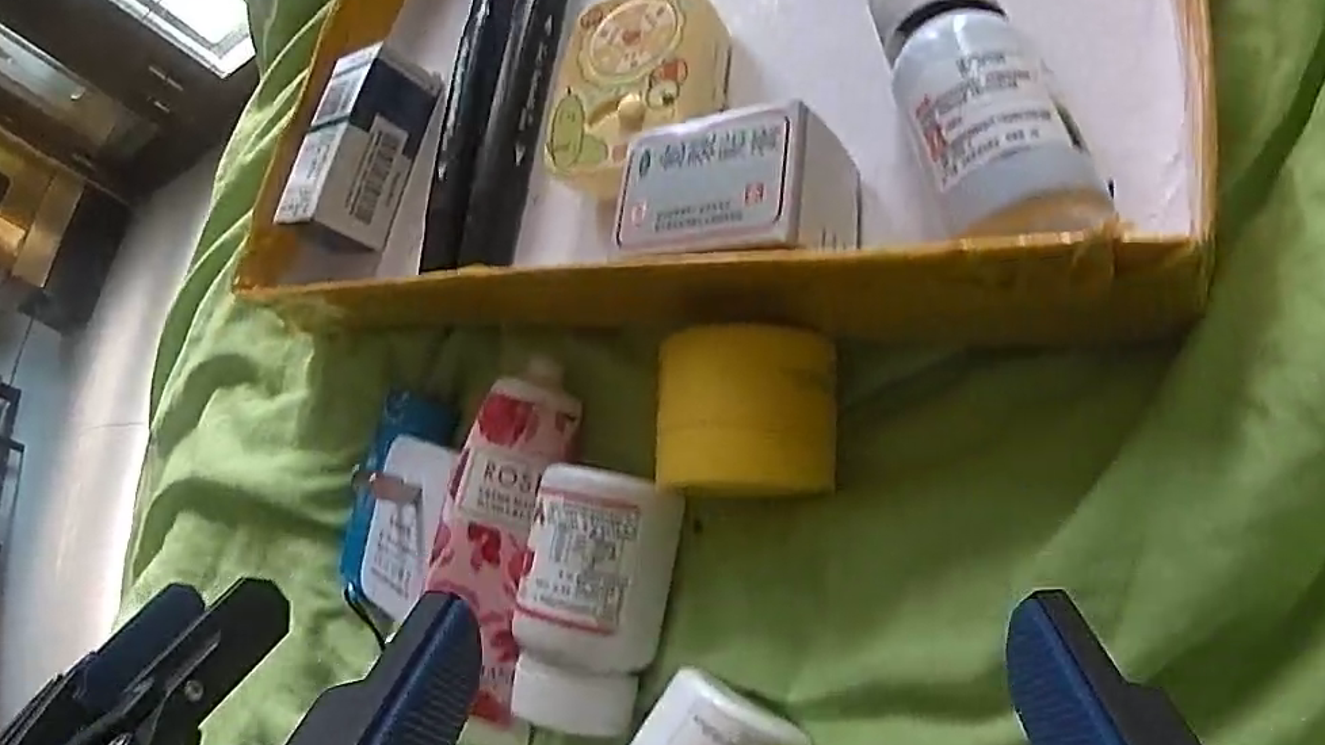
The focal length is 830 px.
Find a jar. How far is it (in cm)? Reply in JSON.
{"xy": [744, 405], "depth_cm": 16.6}
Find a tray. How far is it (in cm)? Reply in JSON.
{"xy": [732, 289], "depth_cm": 16.7}
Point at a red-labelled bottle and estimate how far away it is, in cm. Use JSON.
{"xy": [590, 596], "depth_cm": 17.5}
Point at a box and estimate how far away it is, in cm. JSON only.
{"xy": [356, 153], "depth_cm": 27.3}
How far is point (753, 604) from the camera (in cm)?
18.0
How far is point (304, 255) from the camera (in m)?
0.29
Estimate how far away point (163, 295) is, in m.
1.71
